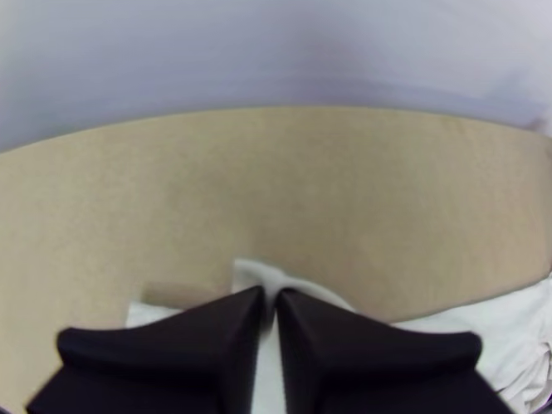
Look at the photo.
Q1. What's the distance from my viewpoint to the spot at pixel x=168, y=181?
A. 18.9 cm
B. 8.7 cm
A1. A. 18.9 cm

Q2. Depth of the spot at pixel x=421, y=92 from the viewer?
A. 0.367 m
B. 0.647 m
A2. A. 0.367 m

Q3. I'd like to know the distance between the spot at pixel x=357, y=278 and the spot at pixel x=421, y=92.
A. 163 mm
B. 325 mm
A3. B. 325 mm

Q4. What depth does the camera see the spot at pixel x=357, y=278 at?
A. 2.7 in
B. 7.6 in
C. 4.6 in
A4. B. 7.6 in

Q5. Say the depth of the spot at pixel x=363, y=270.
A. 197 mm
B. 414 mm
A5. A. 197 mm

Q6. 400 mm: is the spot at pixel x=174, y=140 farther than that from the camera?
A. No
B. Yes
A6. A. No

